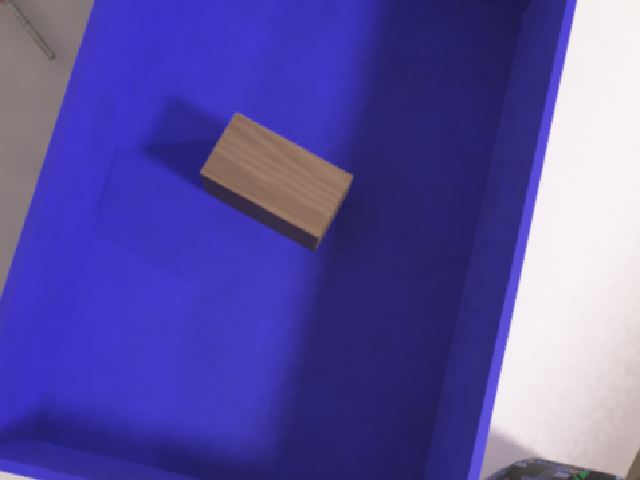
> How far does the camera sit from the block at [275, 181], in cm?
51.5
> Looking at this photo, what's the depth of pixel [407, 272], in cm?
56.2
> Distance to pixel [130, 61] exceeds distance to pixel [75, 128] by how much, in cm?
7.9
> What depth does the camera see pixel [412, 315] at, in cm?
55.7
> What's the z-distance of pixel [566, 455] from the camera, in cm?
54.8
